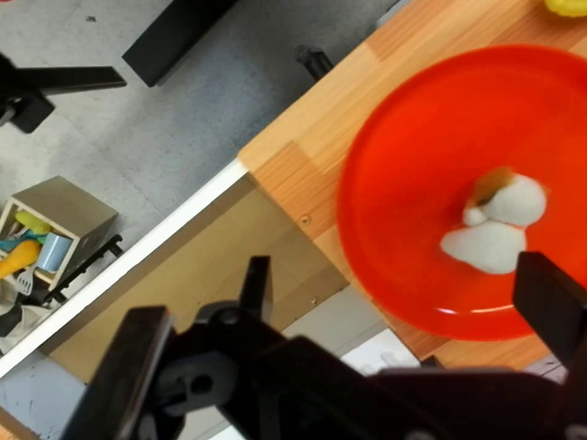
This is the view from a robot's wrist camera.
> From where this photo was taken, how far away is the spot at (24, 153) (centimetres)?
That's 96.0 centimetres.
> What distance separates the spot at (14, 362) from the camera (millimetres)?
Roughly 389 millimetres from the viewpoint.
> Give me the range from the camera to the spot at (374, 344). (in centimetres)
That's 31.6 centimetres.
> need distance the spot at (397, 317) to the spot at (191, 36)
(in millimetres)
That's roughly 697 millimetres.
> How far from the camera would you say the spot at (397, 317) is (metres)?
It's about 0.289 metres away.
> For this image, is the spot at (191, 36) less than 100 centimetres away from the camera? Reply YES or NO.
YES
